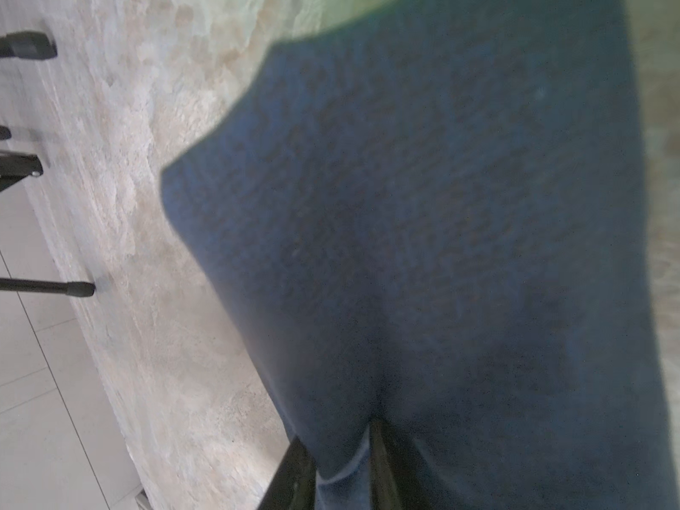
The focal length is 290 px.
Query: What's the camera depth reading for pixel (46,138), in cm? Reply in plain English.
Result: The camera sees pixel (46,138) at a depth of 34.0 centimetres.
Query: What's the camera depth reading for pixel (117,42), in cm? Reply in plain English.
Result: The camera sees pixel (117,42) at a depth of 20.2 centimetres.
Query: What's the camera depth reading for pixel (647,57), in cm? Reply in plain English.
Result: The camera sees pixel (647,57) at a depth of 6.7 centimetres.
Query: What's the camera depth reading for pixel (173,267), in cm? Reply in plain English.
Result: The camera sees pixel (173,267) at a depth of 24.1 centimetres.
Query: What's the camera depth reading for pixel (73,118), in cm? Reply in plain English.
Result: The camera sees pixel (73,118) at a depth of 28.1 centimetres.
Query: What's the camera depth reading for pixel (672,301), in cm? Reply in plain English.
Result: The camera sees pixel (672,301) at a depth of 7.4 centimetres.
Query: Estimate how far pixel (259,41) lies from pixel (46,138) in the physical scene. Report lengths in cm. Reply in plain English.
Result: Straight-line distance, pixel (46,138) to pixel (259,41): 36.8 centimetres.
